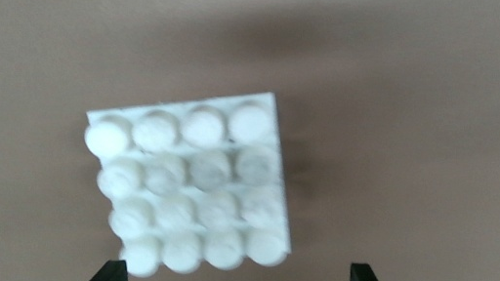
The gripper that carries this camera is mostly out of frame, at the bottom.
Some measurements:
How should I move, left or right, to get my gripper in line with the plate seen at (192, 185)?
Looks like left.
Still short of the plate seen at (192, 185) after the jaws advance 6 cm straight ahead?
Yes.
